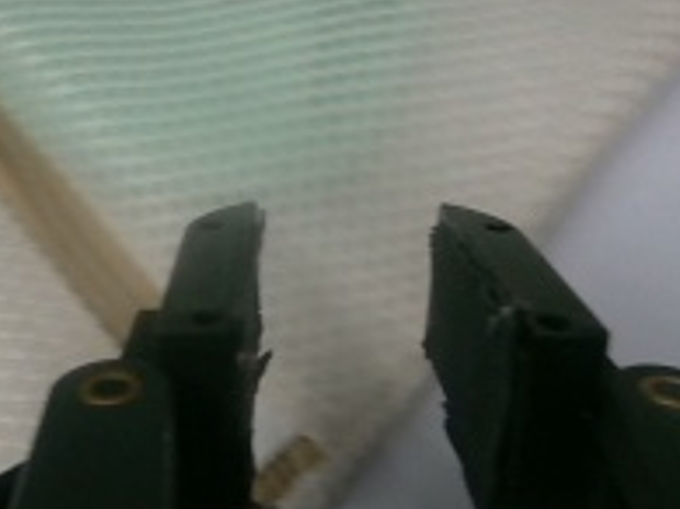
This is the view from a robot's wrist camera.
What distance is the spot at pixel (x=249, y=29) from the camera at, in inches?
6.7 inches
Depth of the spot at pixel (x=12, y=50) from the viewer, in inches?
6.3 inches
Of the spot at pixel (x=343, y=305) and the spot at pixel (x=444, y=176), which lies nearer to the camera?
the spot at pixel (x=343, y=305)
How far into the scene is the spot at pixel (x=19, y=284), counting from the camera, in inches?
5.2 inches
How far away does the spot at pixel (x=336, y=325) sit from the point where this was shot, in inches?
4.9 inches
